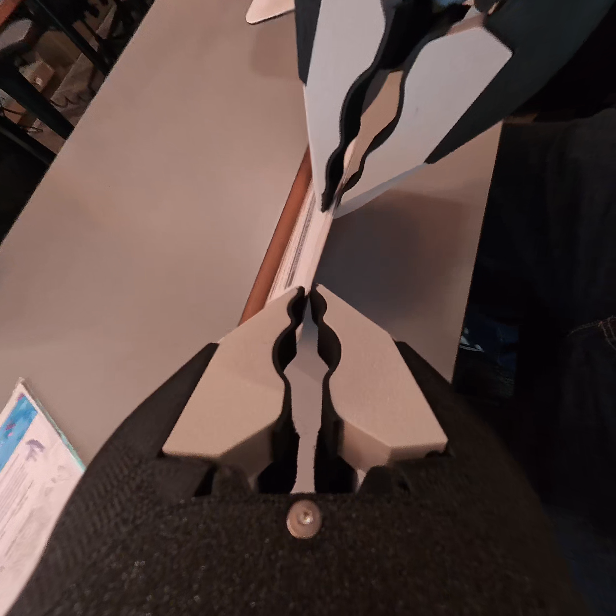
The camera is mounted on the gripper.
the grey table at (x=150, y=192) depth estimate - 40.9 cm.
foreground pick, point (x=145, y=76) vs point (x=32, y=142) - Point (x=145, y=76).
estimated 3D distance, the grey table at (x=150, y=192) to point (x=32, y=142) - 187.3 cm.
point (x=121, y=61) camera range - 64.4 cm.
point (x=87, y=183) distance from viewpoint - 49.4 cm.
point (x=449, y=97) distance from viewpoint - 10.4 cm.
